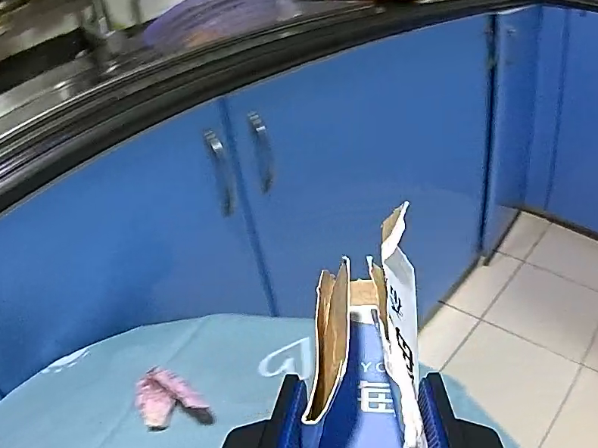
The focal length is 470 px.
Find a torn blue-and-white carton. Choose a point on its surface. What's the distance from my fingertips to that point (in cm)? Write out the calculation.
Where the fingertips would meet: pixel (360, 403), depth ≈ 13.1 cm
Torn blue-and-white carton: pixel (361, 427), depth ≈ 11.1 cm
Ahead = object depth - fingertip depth = 11.1 - 13.1 = -2.0 cm
Right of the fingertips ≈ 0.0 cm
Down from the fingertips ≈ 0.1 cm
Total distance = √(ahead² + right² + down²) = √((-2.0)² + 0.0² + 0.1²) = 2.0 cm
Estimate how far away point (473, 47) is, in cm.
89.7
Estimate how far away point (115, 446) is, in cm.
32.1
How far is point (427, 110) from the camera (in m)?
0.837
